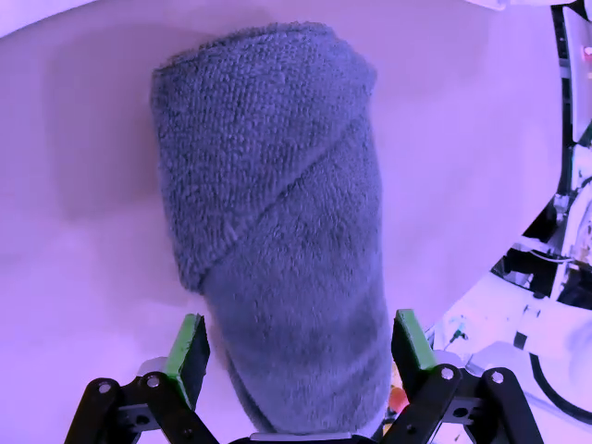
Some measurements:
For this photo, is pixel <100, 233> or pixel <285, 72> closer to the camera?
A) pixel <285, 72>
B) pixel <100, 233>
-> A)
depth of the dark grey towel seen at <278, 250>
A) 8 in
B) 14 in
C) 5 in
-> C)
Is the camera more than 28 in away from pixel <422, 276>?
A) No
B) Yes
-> A)
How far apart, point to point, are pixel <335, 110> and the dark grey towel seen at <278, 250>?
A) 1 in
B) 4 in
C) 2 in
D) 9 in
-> C)
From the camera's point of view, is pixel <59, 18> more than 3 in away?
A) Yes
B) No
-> A)
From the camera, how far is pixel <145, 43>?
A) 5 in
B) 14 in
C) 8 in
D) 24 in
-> A)
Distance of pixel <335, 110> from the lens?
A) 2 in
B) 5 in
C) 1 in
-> B)
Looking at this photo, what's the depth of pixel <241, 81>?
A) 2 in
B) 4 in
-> B)
